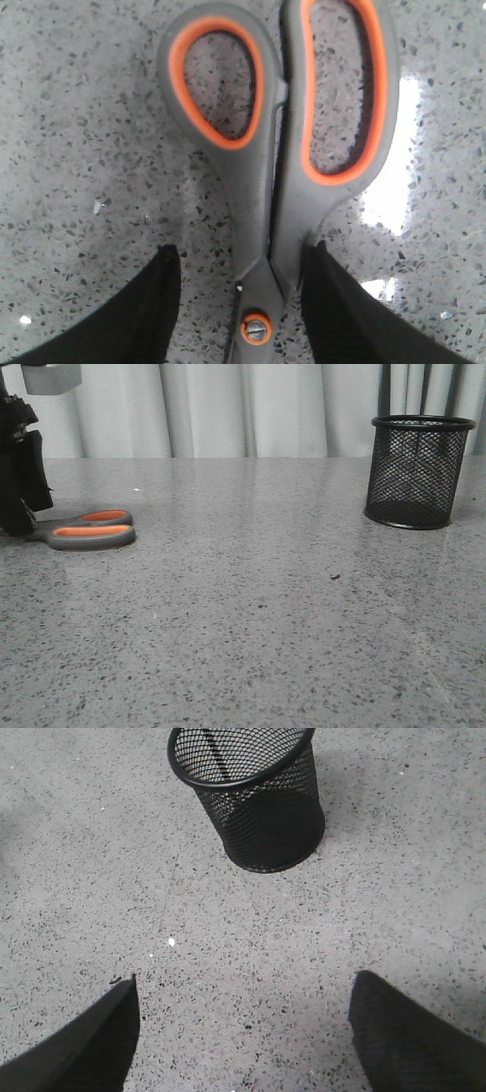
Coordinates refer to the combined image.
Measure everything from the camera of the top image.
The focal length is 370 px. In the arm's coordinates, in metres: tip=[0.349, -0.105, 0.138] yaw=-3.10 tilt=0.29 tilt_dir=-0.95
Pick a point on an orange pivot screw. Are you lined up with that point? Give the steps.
Orange pivot screw: pixel (257, 328)
Going straight down, the gripper lands at: (247, 259)
Offset right in the image ≈ 0.005 m
Offset up in the image ≈ -0.024 m
Image right, in the arm's axes = (cos(yaw), sin(yaw)) = (cos(-3.10), sin(-3.10)) = (-0.999, -0.042)
Image up, in the arm's axes = (-sin(yaw), cos(yaw)) = (0.042, -0.999)
Move = offset right × image right + offset up × image up = 0.005 × (-0.999, -0.042) + (-0.024) × (0.042, -0.999) = (-0.006, 0.024) m
Goal = tip + move = (0.349, -0.105) + (-0.006, 0.024) = (0.343, -0.081) m
Length of the move = √((-0.006)² + 0.024²) = 0.025 m
Lined up (within 0.02 m)? 0.025 ≥ 0.02, so no
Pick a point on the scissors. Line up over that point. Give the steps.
Scissors: pixel (252, 182)
Going straight down, the gripper lands at: (247, 259)
Offset right in the image ≈ 0.000 m
Offset up in the image ≈ 0.026 m
Image right, in the arm's axes = (cos(yaw), sin(yaw)) = (cos(-3.10), sin(-3.10)) = (-0.999, -0.042)
Image up, in the arm's axes = (-sin(yaw), cos(yaw)) = (0.042, -0.999)
Move = offset right × image right + offset up × image up = 0.000 × (-0.999, -0.042) + 0.026 × (0.042, -0.999) = (0.001, -0.026) m
Goal = tip + move = (0.349, -0.105) + (0.001, -0.026) = (0.350, -0.131) m
Length of the move = √(0.001² + (-0.026)²) = 0.026 m
Lined up before moving (within 0.02 m)? 0.026 ≥ 0.02, so no
